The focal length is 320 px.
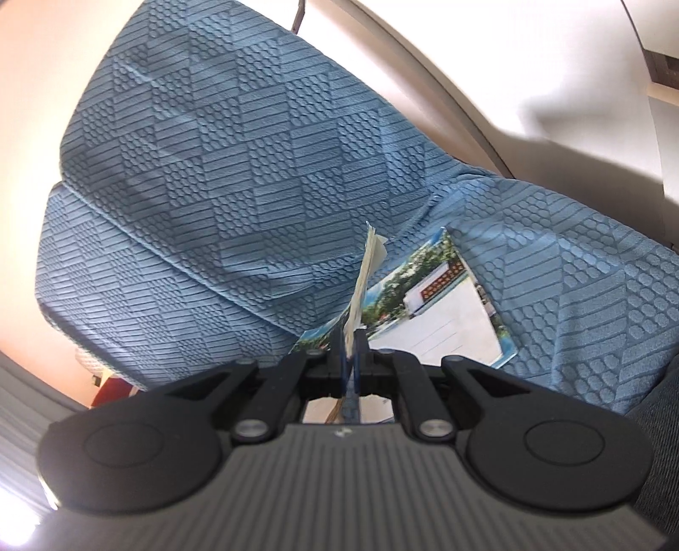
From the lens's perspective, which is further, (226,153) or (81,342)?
(81,342)

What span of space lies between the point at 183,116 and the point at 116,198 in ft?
0.49

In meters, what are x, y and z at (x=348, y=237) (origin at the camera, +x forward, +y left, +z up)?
(0.429, -0.006, 0.036)

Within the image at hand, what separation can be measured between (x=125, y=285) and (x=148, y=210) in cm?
16.2

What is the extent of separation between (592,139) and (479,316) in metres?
0.23

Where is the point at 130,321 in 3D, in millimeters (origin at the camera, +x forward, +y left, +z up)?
(471, 388, -106)

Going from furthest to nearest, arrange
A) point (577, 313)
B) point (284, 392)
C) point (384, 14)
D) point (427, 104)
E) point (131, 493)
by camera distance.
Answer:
1. point (427, 104)
2. point (384, 14)
3. point (577, 313)
4. point (284, 392)
5. point (131, 493)

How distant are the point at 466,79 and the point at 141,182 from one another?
0.46m

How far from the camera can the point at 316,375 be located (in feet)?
0.30

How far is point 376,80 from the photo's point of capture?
50.1 centimetres

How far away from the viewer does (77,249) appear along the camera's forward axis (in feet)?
1.29

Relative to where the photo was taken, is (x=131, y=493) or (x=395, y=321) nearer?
(x=131, y=493)

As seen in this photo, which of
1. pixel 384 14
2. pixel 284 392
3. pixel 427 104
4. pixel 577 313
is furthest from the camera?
pixel 427 104

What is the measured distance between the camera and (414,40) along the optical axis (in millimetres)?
342

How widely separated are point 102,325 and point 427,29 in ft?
2.37

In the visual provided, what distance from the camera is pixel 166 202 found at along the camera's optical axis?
37.4 centimetres

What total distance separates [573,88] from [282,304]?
0.46 metres

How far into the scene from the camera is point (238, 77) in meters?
0.33

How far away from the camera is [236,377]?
7.9cm

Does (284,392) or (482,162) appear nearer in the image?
(284,392)

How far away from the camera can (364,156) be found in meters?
0.40

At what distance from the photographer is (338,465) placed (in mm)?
46

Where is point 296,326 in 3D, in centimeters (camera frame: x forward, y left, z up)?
(47.5, 7.3, -9.6)
